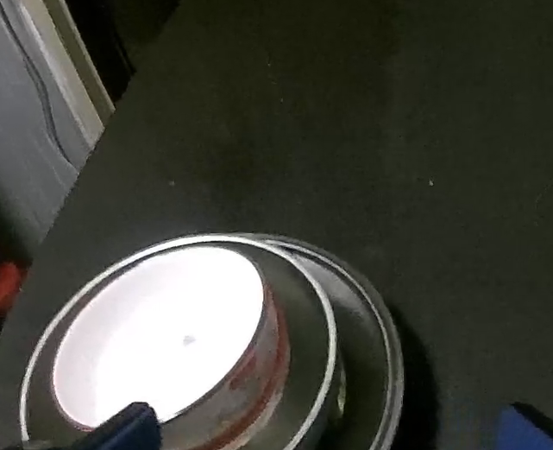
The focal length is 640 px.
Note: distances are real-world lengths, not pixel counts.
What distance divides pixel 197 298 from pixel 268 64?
31.3cm

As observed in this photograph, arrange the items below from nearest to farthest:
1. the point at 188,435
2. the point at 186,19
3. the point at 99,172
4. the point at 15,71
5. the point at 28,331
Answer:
the point at 188,435, the point at 28,331, the point at 99,172, the point at 186,19, the point at 15,71

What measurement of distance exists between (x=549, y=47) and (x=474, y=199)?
6.44 inches

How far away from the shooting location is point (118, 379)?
8.34 inches

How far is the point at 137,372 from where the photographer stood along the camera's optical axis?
211 millimetres

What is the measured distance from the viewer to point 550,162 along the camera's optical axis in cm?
33.8

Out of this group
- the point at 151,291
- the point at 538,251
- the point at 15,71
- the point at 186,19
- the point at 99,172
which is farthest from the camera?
the point at 15,71

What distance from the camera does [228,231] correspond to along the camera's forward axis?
374 millimetres

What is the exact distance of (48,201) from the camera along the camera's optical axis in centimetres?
127.4

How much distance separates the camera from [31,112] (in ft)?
3.688

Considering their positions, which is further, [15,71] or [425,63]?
[15,71]

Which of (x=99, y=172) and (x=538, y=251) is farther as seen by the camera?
(x=99, y=172)

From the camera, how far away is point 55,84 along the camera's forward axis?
1.078m

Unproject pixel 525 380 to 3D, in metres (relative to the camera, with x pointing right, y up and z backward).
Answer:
(0.106, -0.066, -0.254)

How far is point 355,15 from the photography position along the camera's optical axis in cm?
52.2

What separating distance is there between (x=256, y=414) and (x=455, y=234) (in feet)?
0.534

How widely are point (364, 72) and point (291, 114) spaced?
6.5cm

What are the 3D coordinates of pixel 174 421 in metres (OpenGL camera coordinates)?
(-0.033, -0.061, -0.192)

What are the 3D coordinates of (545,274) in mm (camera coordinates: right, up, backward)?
(129, -23, -288)

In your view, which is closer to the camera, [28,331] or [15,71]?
[28,331]

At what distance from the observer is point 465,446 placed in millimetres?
242

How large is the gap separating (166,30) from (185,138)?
20.2 cm

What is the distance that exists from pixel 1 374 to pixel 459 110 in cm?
32.4
